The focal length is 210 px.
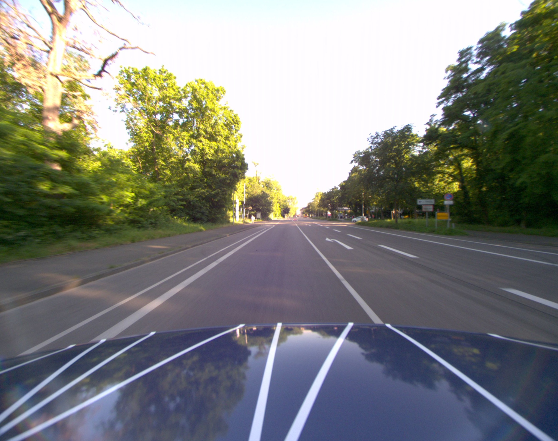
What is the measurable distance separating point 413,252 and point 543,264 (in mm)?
3649

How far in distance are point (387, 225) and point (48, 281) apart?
1080 inches

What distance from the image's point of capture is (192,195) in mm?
24562

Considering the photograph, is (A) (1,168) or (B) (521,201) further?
(B) (521,201)

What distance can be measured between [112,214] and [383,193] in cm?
2710

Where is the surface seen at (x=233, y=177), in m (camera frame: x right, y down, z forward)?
(-5.38, -5.09, 24.77)

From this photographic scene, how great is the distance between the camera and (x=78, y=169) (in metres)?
10.9

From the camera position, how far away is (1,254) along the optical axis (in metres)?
6.92

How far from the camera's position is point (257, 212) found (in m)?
63.9

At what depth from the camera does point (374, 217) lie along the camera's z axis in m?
57.9

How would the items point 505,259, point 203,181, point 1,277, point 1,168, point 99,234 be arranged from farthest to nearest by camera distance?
point 203,181 → point 99,234 → point 1,168 → point 505,259 → point 1,277

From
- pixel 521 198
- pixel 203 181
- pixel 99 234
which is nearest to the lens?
pixel 99 234

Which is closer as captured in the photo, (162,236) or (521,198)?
(162,236)

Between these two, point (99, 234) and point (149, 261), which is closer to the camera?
point (149, 261)

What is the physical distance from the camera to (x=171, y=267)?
24.3 ft

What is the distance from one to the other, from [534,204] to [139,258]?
91.1ft

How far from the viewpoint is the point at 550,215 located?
1645 cm

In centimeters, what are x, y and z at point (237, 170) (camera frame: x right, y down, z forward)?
(-496, -594, 2502)

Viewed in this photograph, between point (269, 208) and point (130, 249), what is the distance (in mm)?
55746

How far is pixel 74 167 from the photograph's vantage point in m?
10.3

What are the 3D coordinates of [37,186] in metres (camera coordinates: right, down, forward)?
(-9.31, -1.31, 8.14)

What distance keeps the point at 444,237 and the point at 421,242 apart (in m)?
5.77

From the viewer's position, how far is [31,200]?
306 inches
